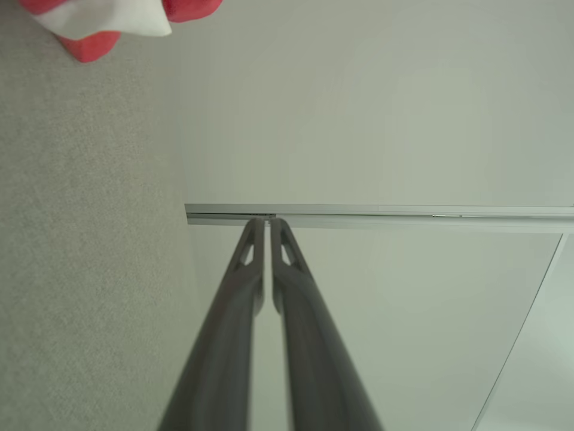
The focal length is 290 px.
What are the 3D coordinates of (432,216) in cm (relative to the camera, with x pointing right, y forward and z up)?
(36.2, 74.1, -0.3)

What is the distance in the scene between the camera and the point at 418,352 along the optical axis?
914mm

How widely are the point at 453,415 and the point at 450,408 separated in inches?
1.70

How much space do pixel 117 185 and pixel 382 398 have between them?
110.4cm

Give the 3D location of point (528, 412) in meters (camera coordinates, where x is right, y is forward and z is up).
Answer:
(0.830, 0.999, -0.678)

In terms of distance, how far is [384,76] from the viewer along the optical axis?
23.73 inches

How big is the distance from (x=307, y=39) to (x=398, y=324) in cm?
79.1

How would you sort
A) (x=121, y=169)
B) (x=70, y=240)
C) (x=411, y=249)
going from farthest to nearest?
(x=411, y=249)
(x=121, y=169)
(x=70, y=240)

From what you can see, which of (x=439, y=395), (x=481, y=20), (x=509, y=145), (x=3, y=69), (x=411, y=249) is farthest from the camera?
(x=439, y=395)

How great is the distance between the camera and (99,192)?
208 mm

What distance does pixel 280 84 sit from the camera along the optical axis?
24.10 inches

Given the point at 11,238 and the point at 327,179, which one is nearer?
the point at 11,238

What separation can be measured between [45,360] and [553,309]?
3.667 ft

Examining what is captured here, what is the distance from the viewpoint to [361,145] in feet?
2.175

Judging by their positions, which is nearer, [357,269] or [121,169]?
[121,169]

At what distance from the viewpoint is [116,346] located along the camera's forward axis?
22.8 cm

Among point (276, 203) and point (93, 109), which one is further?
point (276, 203)

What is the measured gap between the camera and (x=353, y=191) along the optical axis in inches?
27.94

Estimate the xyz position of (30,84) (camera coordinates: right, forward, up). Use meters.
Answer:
(-0.141, 0.149, 0.072)

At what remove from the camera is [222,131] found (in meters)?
0.656

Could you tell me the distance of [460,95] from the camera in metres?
0.616

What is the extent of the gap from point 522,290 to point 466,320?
17.1 centimetres

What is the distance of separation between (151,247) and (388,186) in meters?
0.572
